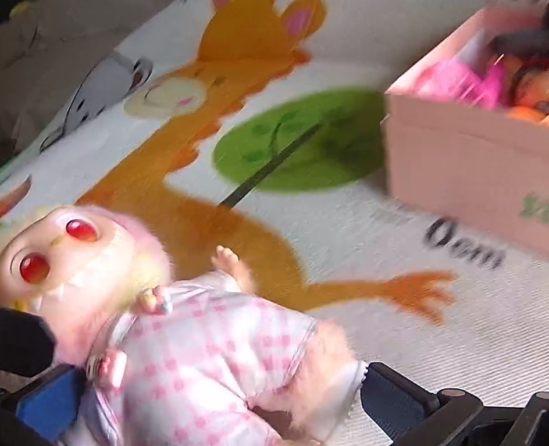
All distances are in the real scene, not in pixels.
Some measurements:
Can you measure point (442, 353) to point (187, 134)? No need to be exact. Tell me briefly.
I get 29 cm.
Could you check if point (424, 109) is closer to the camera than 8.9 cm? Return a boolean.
false
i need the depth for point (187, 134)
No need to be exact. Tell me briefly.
Close to 37 cm.
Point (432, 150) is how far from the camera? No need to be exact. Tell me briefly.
The depth is 20 cm.
